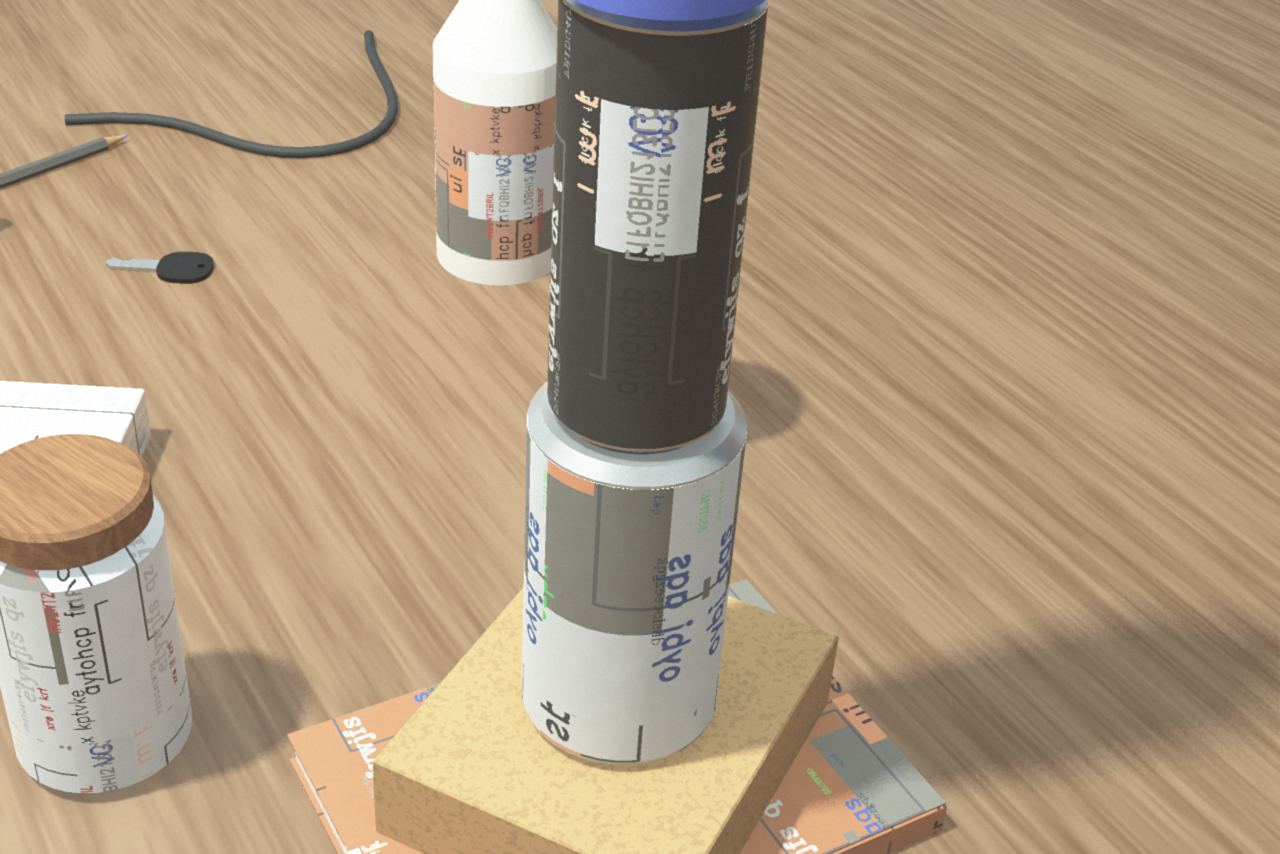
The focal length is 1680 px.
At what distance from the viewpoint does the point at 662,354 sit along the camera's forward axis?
0.459m

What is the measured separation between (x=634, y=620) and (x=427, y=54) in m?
0.692

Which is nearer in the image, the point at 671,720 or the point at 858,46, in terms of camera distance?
the point at 671,720

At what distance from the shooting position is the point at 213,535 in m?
0.706

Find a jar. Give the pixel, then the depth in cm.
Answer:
(88, 616), 53.8 cm

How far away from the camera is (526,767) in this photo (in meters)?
0.546

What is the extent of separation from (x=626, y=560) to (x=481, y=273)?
0.410m

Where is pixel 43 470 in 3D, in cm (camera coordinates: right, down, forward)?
(-19.3, 1.4, 54.6)

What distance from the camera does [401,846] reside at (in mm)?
562

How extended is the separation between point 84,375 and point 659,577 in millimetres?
405

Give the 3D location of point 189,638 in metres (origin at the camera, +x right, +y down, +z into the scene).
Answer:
(-0.175, 0.082, 0.656)

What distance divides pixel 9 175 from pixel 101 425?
283 mm

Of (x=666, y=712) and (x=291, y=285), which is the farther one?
(x=291, y=285)

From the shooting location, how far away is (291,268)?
884mm

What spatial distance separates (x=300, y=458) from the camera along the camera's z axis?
752 millimetres

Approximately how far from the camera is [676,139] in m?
0.421

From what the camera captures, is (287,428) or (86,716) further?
(287,428)

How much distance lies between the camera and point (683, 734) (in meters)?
0.546
